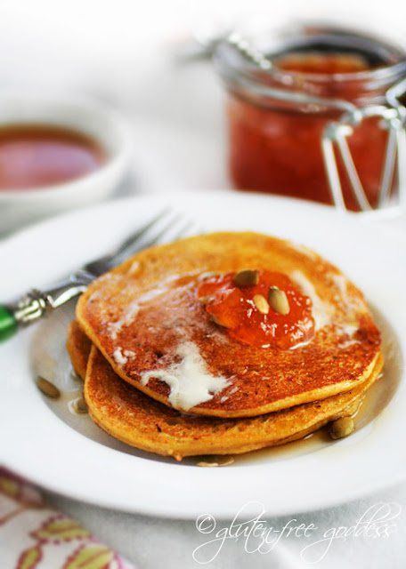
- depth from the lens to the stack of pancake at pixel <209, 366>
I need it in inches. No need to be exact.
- 16in.
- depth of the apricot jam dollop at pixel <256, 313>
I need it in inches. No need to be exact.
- 16in.
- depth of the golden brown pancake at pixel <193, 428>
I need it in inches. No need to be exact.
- 15in.
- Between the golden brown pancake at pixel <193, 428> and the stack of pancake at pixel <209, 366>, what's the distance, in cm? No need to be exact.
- 3cm.
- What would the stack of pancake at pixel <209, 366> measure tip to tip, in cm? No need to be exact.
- 13cm.
